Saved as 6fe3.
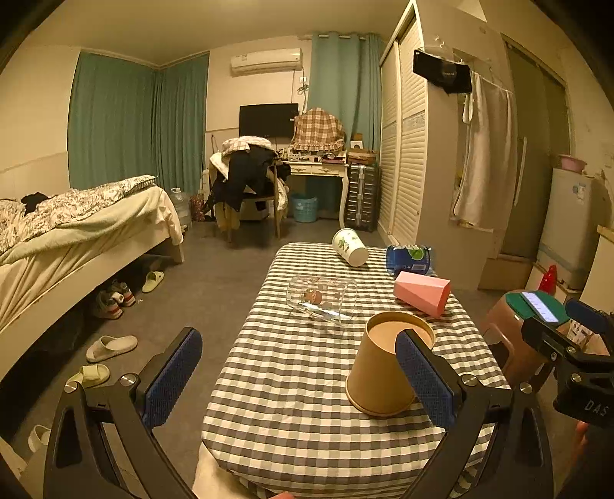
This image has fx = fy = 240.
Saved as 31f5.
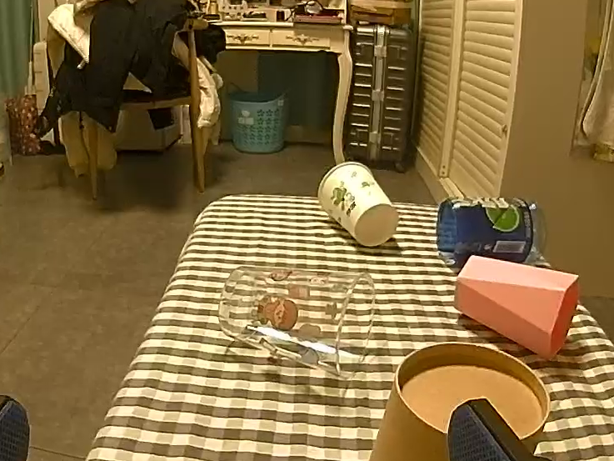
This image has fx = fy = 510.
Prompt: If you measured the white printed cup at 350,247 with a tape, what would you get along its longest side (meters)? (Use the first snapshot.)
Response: approx. 0.104 m

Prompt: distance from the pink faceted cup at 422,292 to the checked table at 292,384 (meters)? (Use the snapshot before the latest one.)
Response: approx. 0.256 m

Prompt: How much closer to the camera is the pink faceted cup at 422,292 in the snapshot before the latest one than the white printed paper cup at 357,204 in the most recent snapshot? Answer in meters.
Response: 0.168 m

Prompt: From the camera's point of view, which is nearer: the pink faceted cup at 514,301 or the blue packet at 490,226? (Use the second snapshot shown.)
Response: the pink faceted cup

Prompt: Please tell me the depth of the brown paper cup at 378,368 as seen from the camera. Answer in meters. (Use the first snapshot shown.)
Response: approx. 0.192 m

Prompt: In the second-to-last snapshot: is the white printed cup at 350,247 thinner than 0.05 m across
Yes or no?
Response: no

